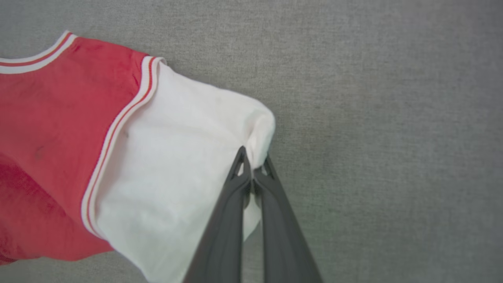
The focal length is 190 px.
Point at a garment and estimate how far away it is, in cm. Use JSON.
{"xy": [124, 135], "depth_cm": 14.2}
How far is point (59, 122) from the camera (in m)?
0.153
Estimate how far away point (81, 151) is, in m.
0.145
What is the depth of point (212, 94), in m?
0.128
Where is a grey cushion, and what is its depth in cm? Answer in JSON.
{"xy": [372, 73], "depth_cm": 13.2}
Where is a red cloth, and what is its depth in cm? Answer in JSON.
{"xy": [63, 99], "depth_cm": 15.6}
